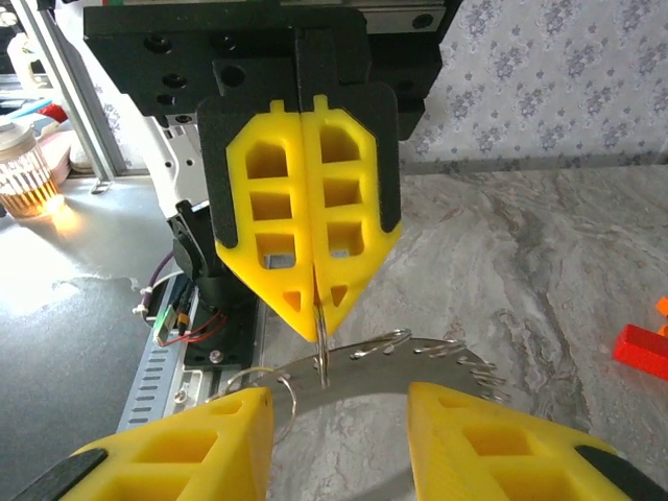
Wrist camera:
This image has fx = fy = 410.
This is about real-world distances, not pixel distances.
1. Give me the direct distance from point column 185, row 76 to point column 100, row 348. No need to be exact.
0.42 metres
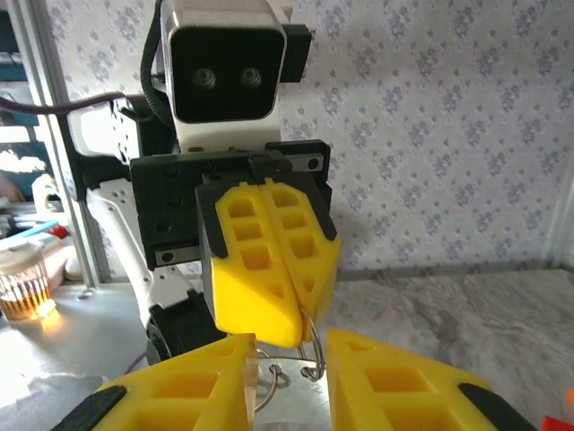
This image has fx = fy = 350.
2. Give me the direct distance from point column 39, row 261 to point column 23, row 188. No need to be exact.
0.64 metres
